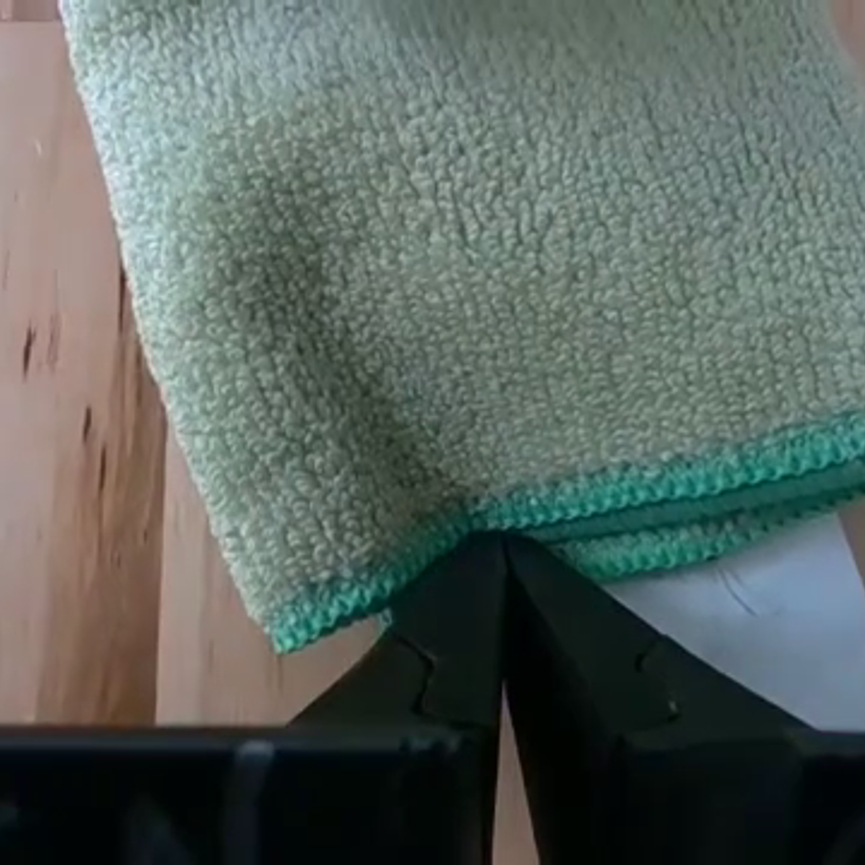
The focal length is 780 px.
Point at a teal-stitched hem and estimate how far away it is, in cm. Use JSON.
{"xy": [770, 481], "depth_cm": 9.8}
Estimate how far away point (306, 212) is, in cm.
10.5
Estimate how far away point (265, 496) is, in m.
0.096
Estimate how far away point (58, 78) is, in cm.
11.9
